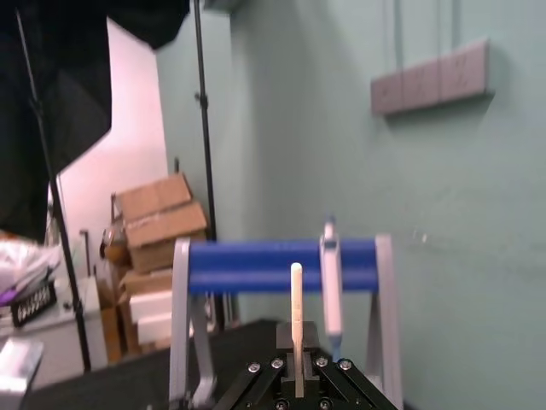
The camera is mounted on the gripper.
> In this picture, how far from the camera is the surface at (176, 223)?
1.713 m
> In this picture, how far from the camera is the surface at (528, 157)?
0.579 m
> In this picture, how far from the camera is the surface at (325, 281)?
0.423 m
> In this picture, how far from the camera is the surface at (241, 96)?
1.433 m
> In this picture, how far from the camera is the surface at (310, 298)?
1.182 m
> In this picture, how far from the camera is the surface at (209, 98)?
1.721 m
